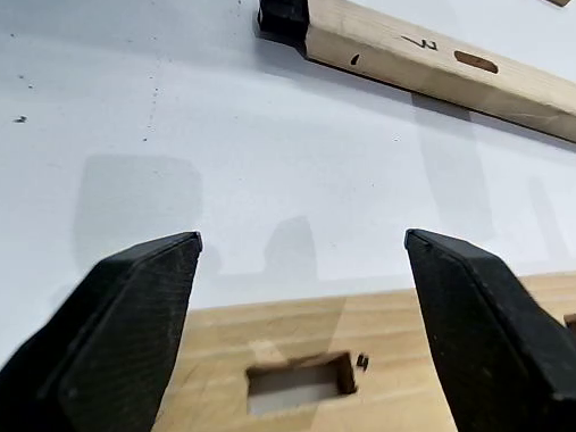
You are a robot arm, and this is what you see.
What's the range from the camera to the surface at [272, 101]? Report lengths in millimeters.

180 mm.

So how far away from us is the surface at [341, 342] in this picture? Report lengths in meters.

0.126 m.

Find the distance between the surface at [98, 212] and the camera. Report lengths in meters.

0.139 m.

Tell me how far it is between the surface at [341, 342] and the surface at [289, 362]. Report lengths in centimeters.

2.1 cm.

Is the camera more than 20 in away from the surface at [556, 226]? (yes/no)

No.

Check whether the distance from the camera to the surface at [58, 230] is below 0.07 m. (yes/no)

No.

